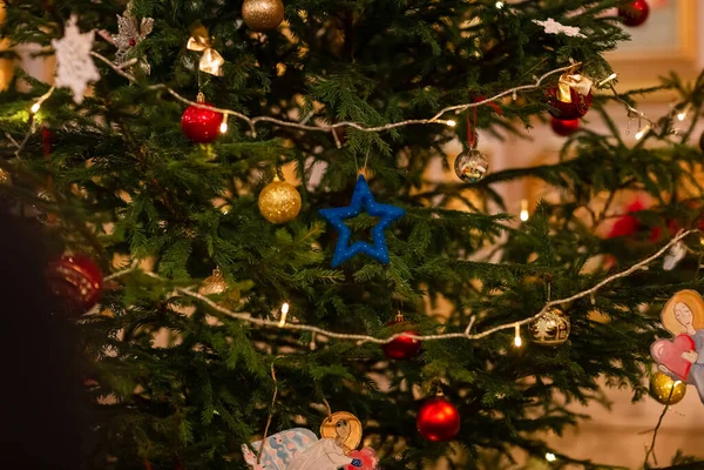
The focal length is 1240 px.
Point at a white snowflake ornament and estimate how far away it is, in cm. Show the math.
Pixel: (75, 60)
Endpoints: (72, 15), (78, 103)
Size in the image = sqrt((78 - 72)**2 + (103 - 15)**2) = 88 px
Actual size ~ 10.8 cm
Depth = focal length * actual size / size in the image = 1240 * 10.8 / 88 = 152.2 cm
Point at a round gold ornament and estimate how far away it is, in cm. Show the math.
Pixel: (279, 201)
Endpoints: (277, 178), (281, 222)
Size in the image = sqrt((281 - 277)**2 + (222 - 178)**2) = 44 px
Actual size ~ 6.4 cm
Depth = focal length * actual size / size in the image = 1240 * 6.4 / 44 = 180.4 cm
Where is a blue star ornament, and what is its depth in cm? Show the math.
Pixel: (353, 212)
Endpoints: (336, 267), (369, 186)
Size in the image = sqrt((369 - 336)**2 + (267 - 186)**2) = 87 px
Actual size ~ 12.8 cm
Depth = focal length * actual size / size in the image = 1240 * 12.8 / 87 = 182.4 cm
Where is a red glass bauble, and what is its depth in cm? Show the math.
Pixel: (75, 282)
Endpoints: (62, 256), (88, 309)
Size in the image = sqrt((88 - 62)**2 + (309 - 256)**2) = 59 px
Actual size ~ 6.9 cm
Depth = focal length * actual size / size in the image = 1240 * 6.9 / 59 = 145.0 cm
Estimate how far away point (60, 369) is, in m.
1.16
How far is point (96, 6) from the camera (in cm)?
188.9
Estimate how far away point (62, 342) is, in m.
1.17
